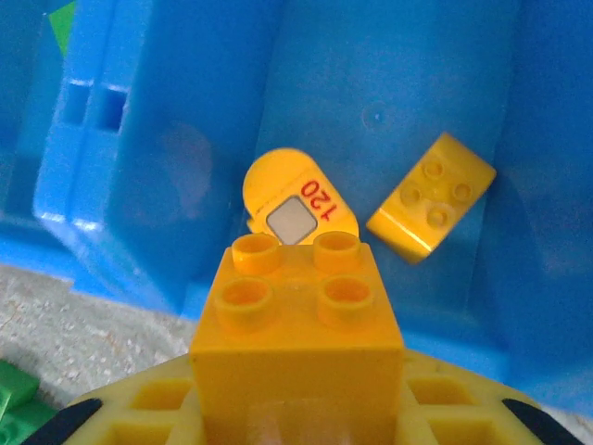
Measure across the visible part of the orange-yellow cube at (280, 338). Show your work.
True span ≈ 3.2 cm
Endpoints: (195, 338), (401, 338)
Apparent span = 401 - 195 = 206 px
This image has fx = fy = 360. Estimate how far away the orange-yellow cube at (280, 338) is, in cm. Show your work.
Distance = focal length * true span / apparent span = 360 * 3.2 / 206 = 5.6 cm
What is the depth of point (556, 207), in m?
0.122
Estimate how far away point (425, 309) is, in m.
0.185
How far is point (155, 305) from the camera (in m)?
0.143
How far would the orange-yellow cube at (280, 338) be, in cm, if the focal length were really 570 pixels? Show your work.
Distance = focal length * true span / apparent span = 570 * 3.2 / 206 = 8.9 cm
